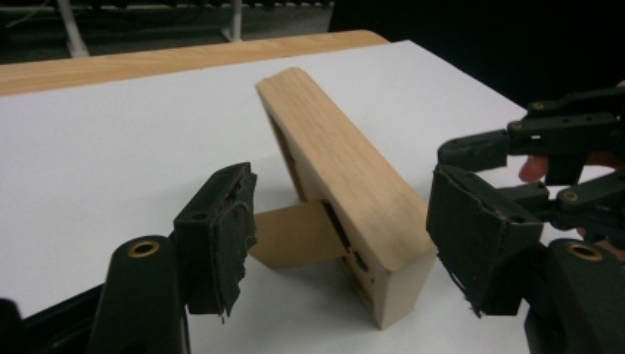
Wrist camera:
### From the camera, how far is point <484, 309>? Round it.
About 0.07 m.

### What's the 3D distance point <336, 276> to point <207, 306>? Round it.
About 0.16 m.

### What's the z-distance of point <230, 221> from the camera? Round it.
About 0.08 m.

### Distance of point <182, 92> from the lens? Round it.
About 0.34 m.

